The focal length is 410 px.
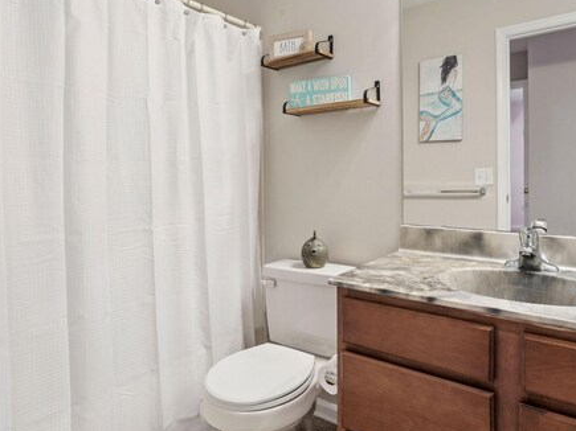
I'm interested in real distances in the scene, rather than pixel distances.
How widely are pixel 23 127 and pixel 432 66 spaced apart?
1.50 metres

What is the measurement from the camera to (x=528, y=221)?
1459mm

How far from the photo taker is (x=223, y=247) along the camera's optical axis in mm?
1976

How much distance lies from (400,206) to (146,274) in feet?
3.59

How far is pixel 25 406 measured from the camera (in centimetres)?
135

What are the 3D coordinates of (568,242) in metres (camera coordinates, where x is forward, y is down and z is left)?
(1.38, 0.09, -0.95)

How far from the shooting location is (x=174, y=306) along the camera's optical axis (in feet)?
5.88

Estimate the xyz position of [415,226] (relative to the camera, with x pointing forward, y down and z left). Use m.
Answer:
(1.70, 0.04, -0.53)

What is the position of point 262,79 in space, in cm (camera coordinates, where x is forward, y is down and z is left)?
(218, -74, 14)

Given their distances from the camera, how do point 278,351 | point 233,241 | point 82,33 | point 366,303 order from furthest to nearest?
1. point 233,241
2. point 278,351
3. point 82,33
4. point 366,303

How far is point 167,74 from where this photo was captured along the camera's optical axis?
1720 mm

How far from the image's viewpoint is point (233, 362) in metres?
1.63

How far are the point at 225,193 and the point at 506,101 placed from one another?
126 cm

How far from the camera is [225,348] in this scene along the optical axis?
2013mm

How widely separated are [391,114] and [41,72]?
1.33m

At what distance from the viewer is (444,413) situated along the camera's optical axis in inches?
41.5

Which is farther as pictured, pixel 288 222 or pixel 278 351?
pixel 288 222

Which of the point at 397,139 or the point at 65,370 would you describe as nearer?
the point at 65,370

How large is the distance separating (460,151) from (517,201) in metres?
0.28

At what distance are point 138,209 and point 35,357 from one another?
1.97ft

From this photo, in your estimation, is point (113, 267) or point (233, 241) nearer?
point (113, 267)

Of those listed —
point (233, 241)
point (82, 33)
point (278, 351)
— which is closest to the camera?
point (82, 33)

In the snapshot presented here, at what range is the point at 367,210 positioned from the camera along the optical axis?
1.84 metres
